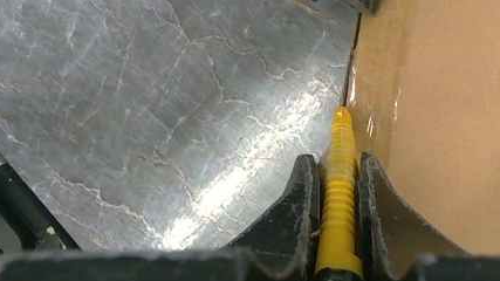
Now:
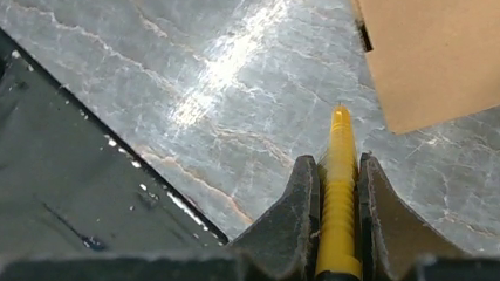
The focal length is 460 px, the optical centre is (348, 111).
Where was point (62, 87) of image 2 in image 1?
hidden
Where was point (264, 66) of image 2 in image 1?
hidden
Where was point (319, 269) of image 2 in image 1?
on the gripper
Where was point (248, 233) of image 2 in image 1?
on the gripper
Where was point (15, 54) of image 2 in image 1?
[50, 230]
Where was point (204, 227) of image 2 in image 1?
out of view
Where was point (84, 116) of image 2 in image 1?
out of view
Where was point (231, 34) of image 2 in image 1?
hidden
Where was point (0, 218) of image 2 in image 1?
out of view
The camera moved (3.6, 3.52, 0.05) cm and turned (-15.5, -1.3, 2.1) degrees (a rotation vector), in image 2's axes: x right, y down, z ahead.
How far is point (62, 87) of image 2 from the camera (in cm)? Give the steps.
In image 1: hidden, so can't triangulate
Estimated depth ≈ 26.4 cm
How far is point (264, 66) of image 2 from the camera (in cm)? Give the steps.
In image 1: hidden, so can't triangulate
Estimated depth ≈ 25.0 cm
